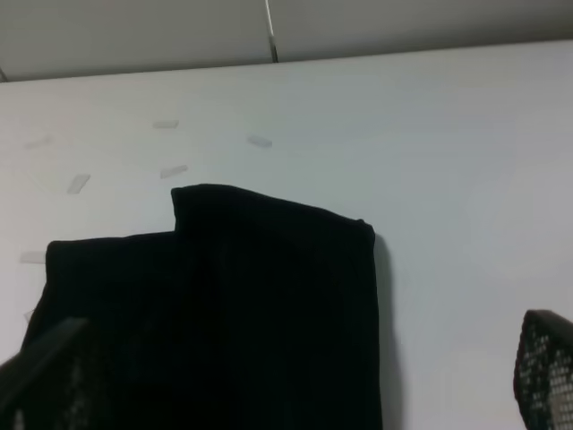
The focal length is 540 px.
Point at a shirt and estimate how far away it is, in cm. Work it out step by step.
Pixel: (223, 304)
Edges: (38, 307), (377, 307)
Span in pixels = 377 - 38 = 339 px
Actual span ≈ 29.7 cm
Depth = focal length × actual span / span in pixels = 540 × 29.7 / 339 = 47.3 cm
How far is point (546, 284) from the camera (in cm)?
46.7
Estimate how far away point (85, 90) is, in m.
0.765
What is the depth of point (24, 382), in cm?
9.1
